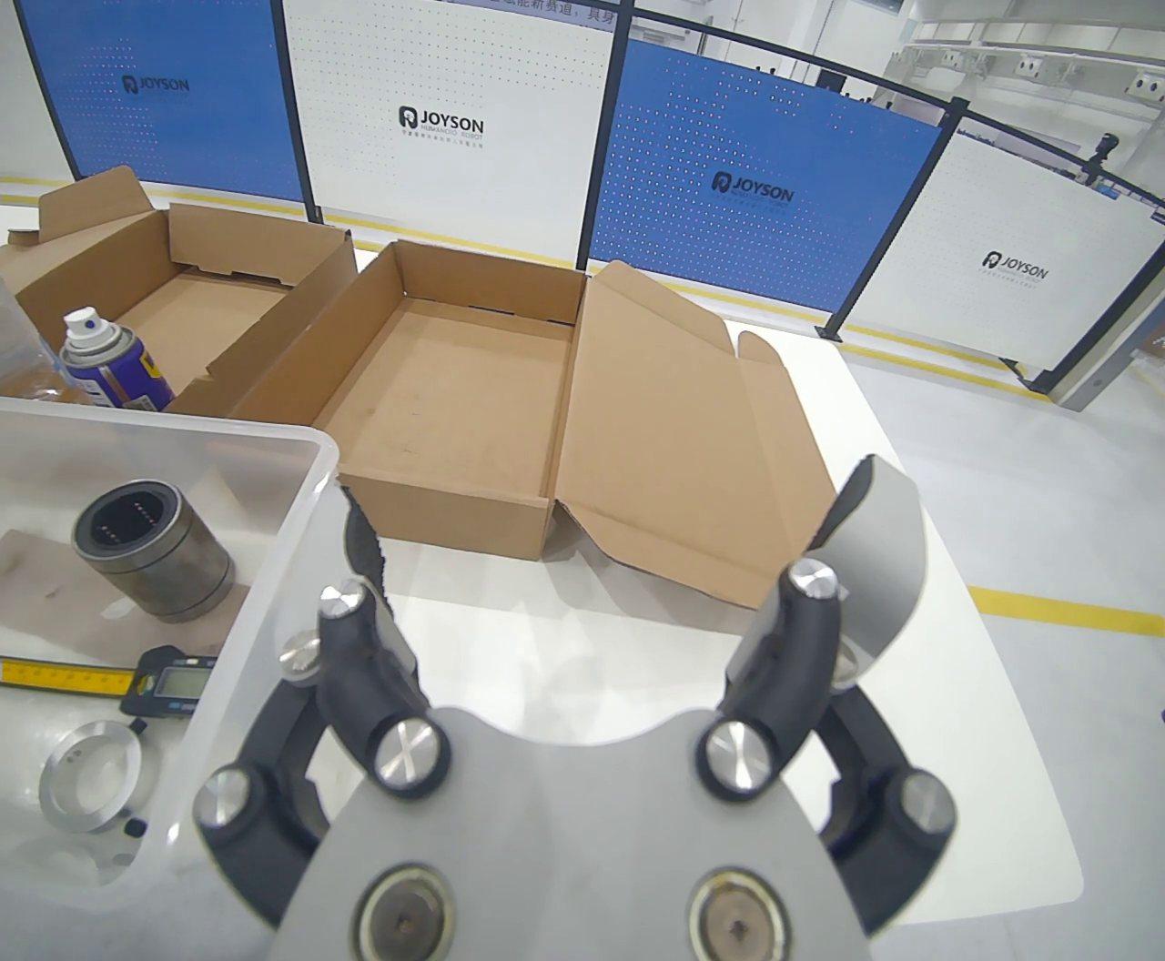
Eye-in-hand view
**Question:** Along whichever side is longest, how long is the cardboard box at (479, 391)? (in centimetres) Digits only.
**Answer:** 48.3

**Question:** What's the camera's distance to the cardboard box at (479, 391)? (in centimetres) Digits only.
**Answer:** 41.6

